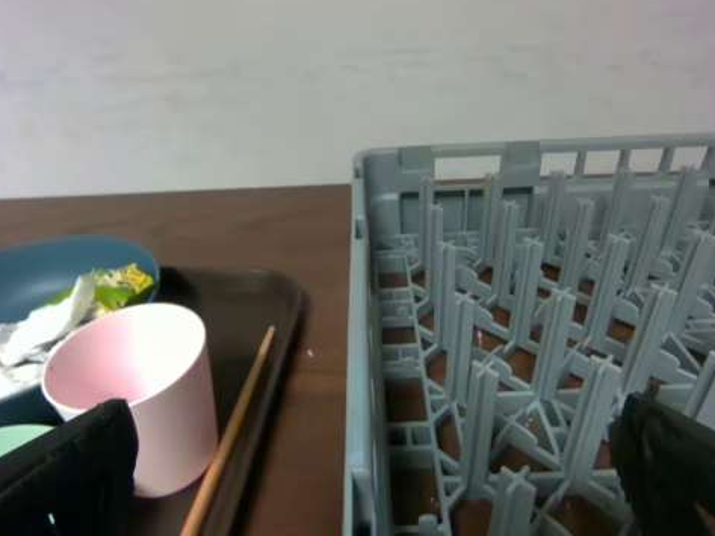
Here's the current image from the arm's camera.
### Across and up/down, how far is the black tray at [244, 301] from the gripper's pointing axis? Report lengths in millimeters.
105 left, 131 down

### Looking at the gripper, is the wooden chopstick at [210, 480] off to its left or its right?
left

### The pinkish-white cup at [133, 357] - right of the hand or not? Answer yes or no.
no

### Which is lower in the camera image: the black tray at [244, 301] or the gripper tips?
the gripper tips

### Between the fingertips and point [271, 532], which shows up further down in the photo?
point [271, 532]

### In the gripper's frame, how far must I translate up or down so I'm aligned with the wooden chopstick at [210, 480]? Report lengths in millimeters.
148 down

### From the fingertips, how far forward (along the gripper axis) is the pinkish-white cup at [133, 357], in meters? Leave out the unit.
0.155

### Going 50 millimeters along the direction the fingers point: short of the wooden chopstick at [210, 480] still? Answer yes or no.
yes

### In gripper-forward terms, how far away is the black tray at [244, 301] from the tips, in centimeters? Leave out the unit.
29.0

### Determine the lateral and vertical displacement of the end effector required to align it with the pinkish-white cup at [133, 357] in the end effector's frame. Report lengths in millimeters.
131 left, 91 down

